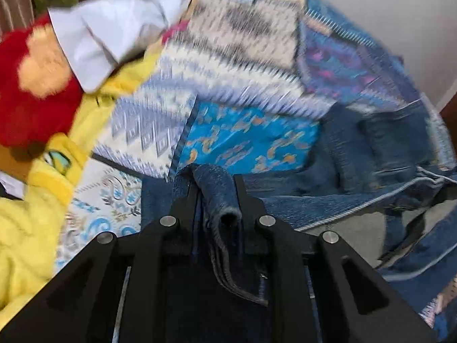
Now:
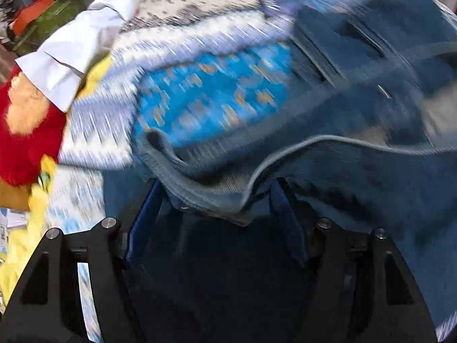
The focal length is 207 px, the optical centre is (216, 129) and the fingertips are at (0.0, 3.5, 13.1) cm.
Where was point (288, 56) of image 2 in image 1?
[314, 133]
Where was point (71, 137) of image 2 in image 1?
[112, 133]
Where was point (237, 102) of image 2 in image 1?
[269, 155]
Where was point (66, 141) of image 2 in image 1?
[101, 132]
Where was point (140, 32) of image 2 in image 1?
[190, 49]
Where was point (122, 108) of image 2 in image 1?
[172, 124]
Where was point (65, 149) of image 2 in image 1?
[102, 141]
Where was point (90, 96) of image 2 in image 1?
[140, 99]
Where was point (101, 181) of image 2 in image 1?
[138, 188]
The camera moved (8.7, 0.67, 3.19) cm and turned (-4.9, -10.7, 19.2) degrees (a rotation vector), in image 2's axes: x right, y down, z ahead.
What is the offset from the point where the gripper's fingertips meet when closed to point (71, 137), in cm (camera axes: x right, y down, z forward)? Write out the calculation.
Same point in image 1: (112, 133)
Lens distortion: too large to triangulate
Estimated depth ~ 18.2 cm
Right of the camera ~ -15.4 cm
Down from the camera ~ 0.9 cm
Offset = (right, down, depth) - fingertips = (-15.4, 0.9, 18.2) - (0.0, 3.5, 13.1) = (-15.4, -2.6, 5.1) cm
Between the fingers? no
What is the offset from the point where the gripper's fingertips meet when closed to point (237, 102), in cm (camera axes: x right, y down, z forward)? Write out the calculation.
Same point in image 1: (269, 155)
Lens distortion: small
Corrected for the turn = (269, 155) rotated by (4.9, 10.7, -19.2) degrees = (315, 112)
Disparity in x = 315 - 237 = 78 px
Pixels from centre = 315 - 216 = 99 px
Depth = (focal length * move right - pixels from centre * move ahead) / disparity = (207 * 8.7 - 99 * 3.19) / 78 = (1800.9 - 315.81) / 78 = 1485.09 / 78 = 19.0 cm
Right of the camera = (x - centre x) * depth / focal length = (237 - 216) * 19.0 / 207 = 1.9 cm
Down from the camera = (y - centre y) * depth / focal length = (102 - 129) * 19.0 / 207 = -2.5 cm
Offset = (right, down, depth) - fingertips = (1.9, -2.5, 19.0) - (0.0, 3.5, 13.1) = (1.9, -6.0, 5.9) cm
Between the fingers? no
